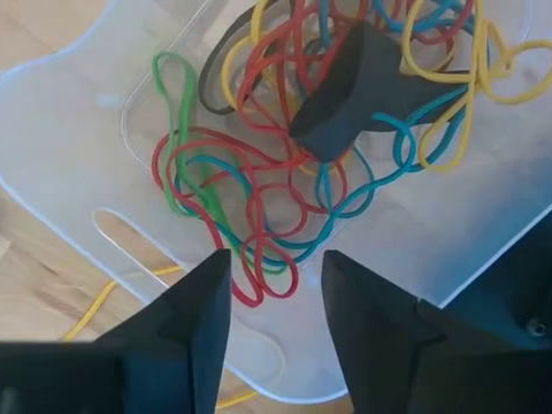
The point at (x=108, y=314) and the point at (x=312, y=45): distance? [inches] No need to be exact. Somewhere around 7 inches.
The point at (x=260, y=389) and the point at (x=83, y=122): distance? [inches] No need to be exact. Somewhere around 7 inches.
The point at (x=539, y=189) and the point at (x=55, y=74): distance? [inches] No need to be exact. Somewhere around 9 inches.
From the camera's point of view, which is nearer: the point at (x=55, y=74) or the point at (x=108, y=314)? Closer: the point at (x=55, y=74)
Please report the distance between the lens and the point at (x=260, y=389). [inches] No need to be exact. Close to 8 inches.
What distance separates the point at (x=539, y=189) from the camera? [inches] No need to be exact. About 8 inches.
